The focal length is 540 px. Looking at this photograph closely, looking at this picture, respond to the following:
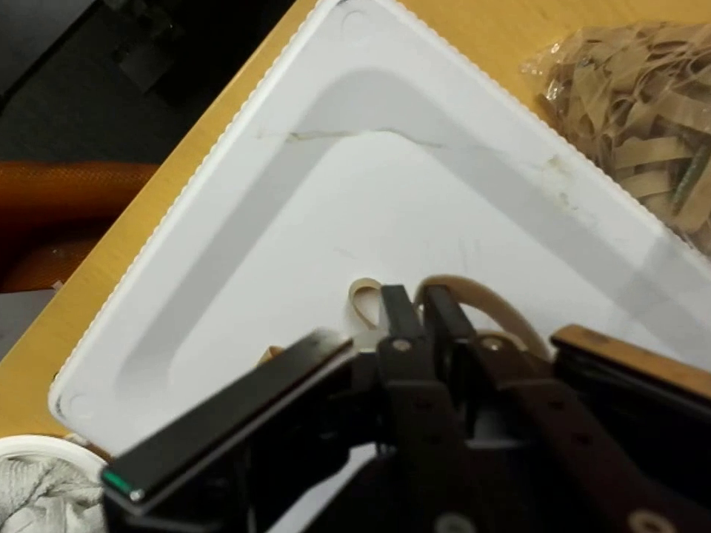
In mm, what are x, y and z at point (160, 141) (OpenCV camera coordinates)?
(-420, -270, 1150)

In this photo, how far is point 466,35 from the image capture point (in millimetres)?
389

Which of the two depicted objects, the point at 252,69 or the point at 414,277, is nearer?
the point at 414,277

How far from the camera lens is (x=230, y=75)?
3.688 ft

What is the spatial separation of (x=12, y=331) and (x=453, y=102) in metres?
0.67

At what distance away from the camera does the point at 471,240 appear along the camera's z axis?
270 mm

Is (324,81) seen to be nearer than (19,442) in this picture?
Yes

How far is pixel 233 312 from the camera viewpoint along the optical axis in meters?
0.27

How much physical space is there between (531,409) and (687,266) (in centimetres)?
22.4

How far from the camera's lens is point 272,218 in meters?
0.26

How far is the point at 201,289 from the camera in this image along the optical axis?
0.27 metres

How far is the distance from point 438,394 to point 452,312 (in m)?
0.05

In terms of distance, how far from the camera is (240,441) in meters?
0.09

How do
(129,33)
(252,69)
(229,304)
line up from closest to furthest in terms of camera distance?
(229,304) < (252,69) < (129,33)

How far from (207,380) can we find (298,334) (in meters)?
0.06

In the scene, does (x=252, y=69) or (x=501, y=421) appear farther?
(x=252, y=69)

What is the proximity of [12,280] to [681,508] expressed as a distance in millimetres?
800

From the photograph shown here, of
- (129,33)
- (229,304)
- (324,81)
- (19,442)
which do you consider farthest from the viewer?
(129,33)

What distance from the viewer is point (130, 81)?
110.7cm

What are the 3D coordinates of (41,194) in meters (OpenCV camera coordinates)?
(-0.295, -0.068, 0.498)

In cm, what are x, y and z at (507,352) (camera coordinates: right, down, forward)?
(3.3, 1.9, 12.1)

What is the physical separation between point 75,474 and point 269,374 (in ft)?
1.41

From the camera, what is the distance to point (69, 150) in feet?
3.73
